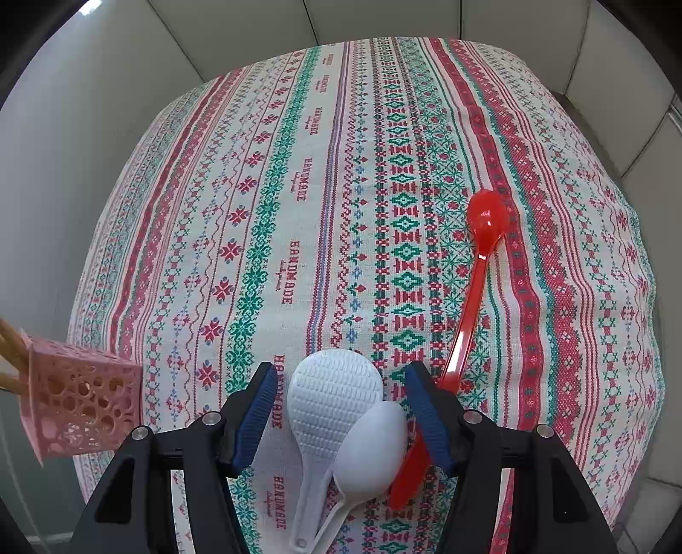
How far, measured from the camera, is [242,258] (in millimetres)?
166

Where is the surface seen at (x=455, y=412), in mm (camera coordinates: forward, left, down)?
(78, -39, 39)

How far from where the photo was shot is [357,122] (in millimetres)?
180

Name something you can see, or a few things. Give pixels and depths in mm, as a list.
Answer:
- striped tablecloth (299, 192): 170 mm
- small white rice paddle (330, 405): 120 mm
- red spoon (473, 281): 130 mm
- white spoon (371, 450): 105 mm

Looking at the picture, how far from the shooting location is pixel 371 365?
0.423ft

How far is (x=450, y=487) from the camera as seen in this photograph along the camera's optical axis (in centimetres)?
10.5

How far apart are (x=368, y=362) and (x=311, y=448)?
0.177ft

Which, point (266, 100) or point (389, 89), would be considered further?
point (266, 100)

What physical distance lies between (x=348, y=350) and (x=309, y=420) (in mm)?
41

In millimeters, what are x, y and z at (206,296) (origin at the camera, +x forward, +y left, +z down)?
(162, 93, -2)

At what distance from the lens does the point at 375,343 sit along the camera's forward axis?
133mm

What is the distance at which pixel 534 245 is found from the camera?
0.13 metres

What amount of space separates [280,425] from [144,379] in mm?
122

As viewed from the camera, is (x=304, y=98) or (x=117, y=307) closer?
(x=117, y=307)

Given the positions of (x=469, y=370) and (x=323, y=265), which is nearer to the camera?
(x=469, y=370)

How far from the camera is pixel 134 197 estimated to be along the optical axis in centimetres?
22.3

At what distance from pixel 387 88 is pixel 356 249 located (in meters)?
0.18

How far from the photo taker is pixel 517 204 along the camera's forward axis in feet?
0.45
